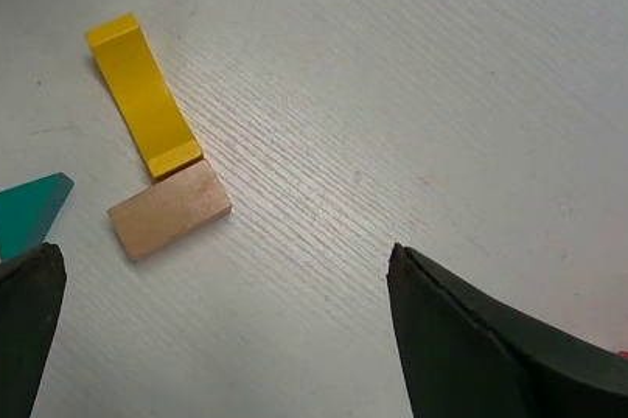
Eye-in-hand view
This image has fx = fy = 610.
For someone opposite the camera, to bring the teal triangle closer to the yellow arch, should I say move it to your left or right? left
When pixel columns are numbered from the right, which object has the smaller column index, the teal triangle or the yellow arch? the yellow arch
